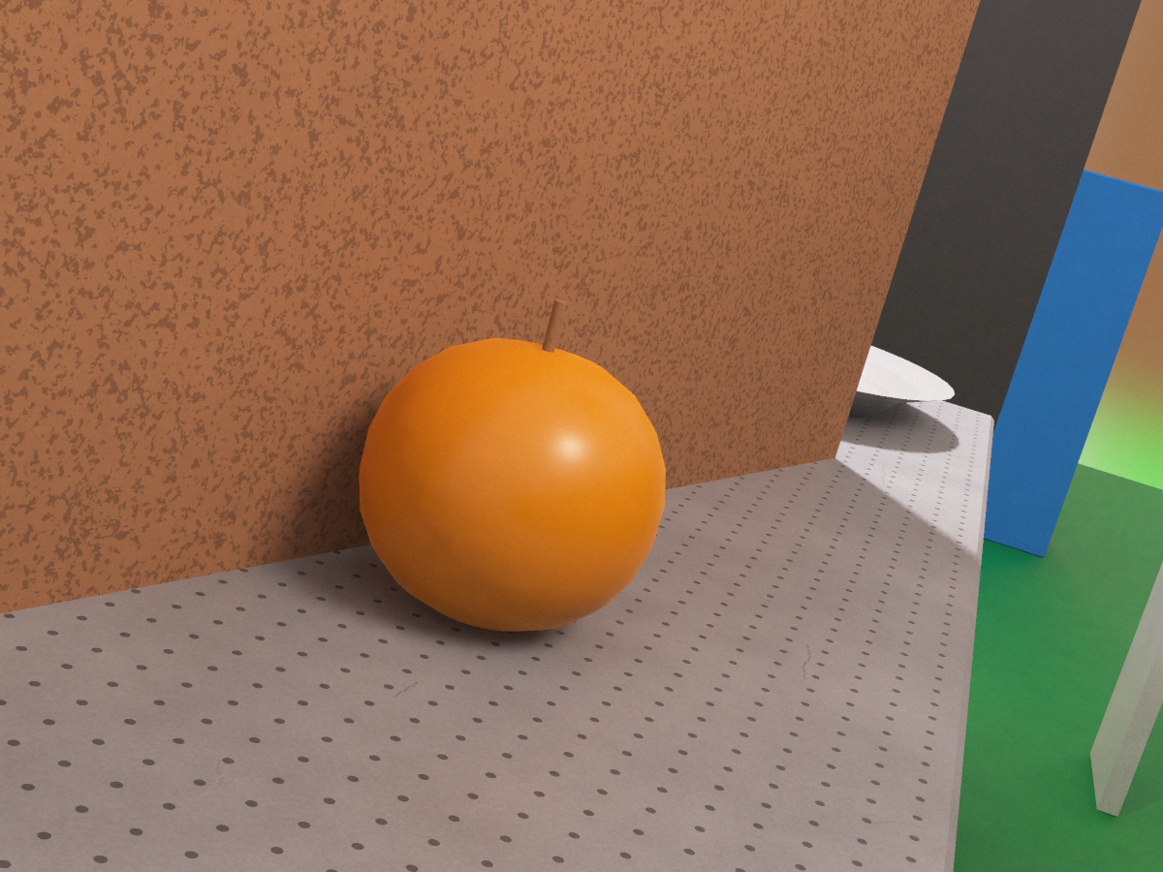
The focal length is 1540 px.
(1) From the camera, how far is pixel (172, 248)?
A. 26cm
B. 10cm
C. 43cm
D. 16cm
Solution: A
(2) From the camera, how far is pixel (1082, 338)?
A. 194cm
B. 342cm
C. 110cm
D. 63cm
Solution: B
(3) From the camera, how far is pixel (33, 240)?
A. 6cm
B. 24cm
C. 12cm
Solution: B
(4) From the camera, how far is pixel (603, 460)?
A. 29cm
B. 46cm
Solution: A
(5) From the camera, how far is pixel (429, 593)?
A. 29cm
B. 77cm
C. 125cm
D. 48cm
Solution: A
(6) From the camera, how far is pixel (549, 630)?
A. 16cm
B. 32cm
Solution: B
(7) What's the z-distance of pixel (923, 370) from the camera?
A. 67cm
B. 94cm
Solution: A
